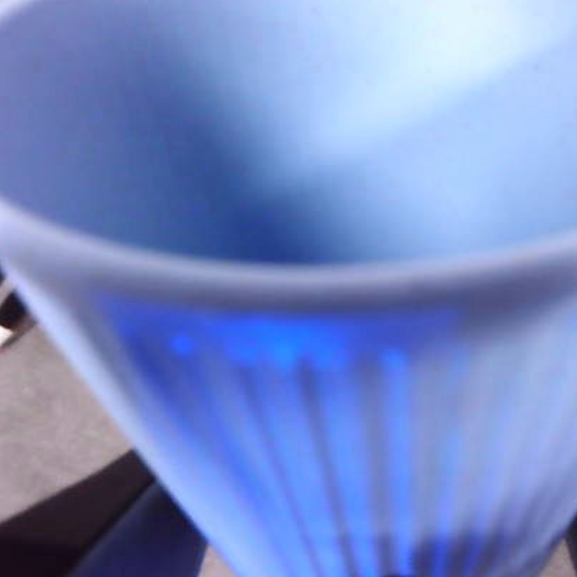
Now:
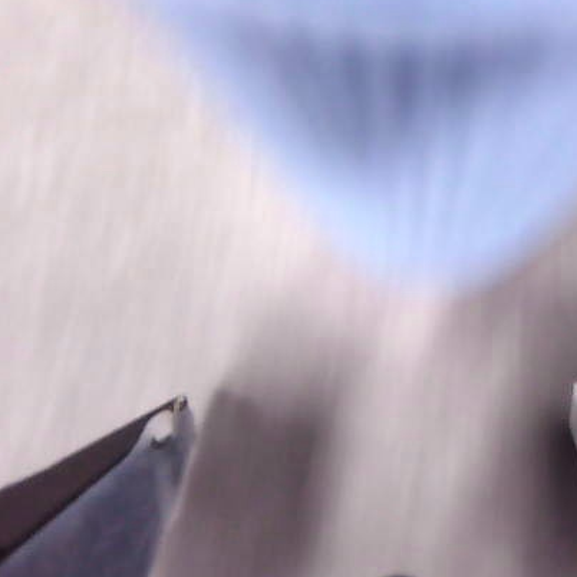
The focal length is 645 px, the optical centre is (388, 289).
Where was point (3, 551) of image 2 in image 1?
on the gripper
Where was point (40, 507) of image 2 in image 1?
on the gripper
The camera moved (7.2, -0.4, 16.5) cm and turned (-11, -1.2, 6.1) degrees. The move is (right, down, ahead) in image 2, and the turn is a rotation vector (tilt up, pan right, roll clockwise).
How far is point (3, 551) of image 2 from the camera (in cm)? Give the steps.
Match in image 1: it moves with the camera, so can't triangulate
Depth ≈ 6.0 cm
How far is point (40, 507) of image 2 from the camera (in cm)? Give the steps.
Match in image 1: it moves with the camera, so can't triangulate
Depth ≈ 7.3 cm
